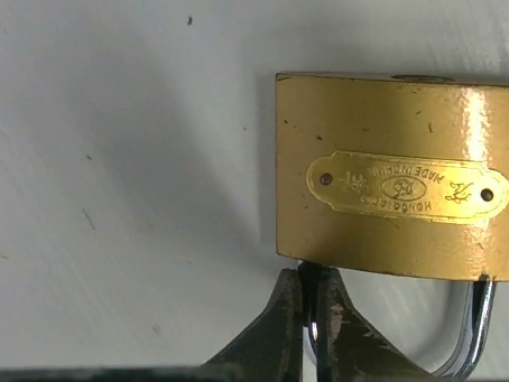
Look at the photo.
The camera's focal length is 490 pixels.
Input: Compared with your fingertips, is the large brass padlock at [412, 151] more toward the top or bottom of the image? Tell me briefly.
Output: The large brass padlock at [412, 151] is closer to the top edge than the fingertips.
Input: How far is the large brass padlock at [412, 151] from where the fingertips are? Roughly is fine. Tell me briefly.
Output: Measured from the fingertips, the large brass padlock at [412, 151] is 5 centimeters away.
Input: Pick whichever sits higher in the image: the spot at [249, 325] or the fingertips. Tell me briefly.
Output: In the image, the fingertips appear higher than the spot at [249, 325].
